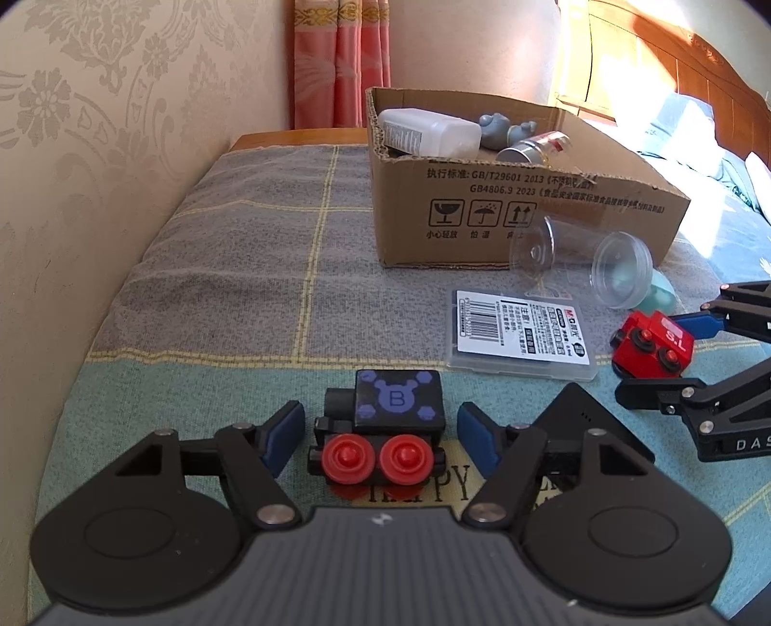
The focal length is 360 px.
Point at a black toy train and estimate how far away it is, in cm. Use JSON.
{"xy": [384, 426], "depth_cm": 12.6}
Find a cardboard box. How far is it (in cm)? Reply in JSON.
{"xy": [606, 188], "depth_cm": 18.6}
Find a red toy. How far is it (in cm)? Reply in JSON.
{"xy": [651, 346], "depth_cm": 15.8}
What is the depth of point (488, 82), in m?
1.155
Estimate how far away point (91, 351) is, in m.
0.174
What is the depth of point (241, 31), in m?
0.367
